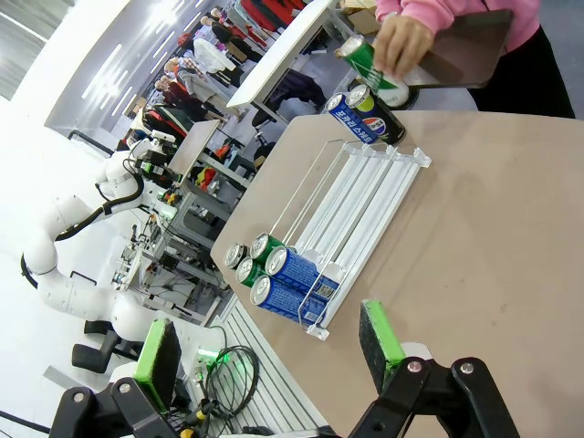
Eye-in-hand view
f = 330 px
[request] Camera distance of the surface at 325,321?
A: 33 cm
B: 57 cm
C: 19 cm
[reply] B
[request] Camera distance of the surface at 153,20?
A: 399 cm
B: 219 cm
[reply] A
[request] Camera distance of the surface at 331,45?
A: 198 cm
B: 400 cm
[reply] B
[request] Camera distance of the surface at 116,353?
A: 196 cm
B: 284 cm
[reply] B
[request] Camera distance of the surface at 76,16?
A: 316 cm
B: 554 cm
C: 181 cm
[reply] A
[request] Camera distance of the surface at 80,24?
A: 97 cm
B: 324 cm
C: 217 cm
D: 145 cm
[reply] B
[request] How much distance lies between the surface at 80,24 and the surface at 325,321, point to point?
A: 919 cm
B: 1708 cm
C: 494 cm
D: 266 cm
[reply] C
